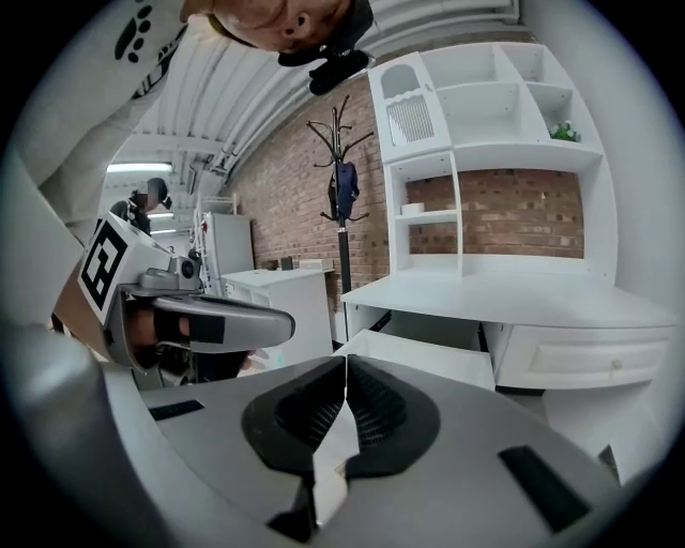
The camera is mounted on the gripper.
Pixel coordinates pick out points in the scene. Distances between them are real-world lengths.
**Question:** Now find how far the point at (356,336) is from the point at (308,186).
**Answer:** about 1400 mm

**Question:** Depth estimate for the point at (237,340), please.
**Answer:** about 96 mm

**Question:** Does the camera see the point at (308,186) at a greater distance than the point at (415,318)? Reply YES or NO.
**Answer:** YES

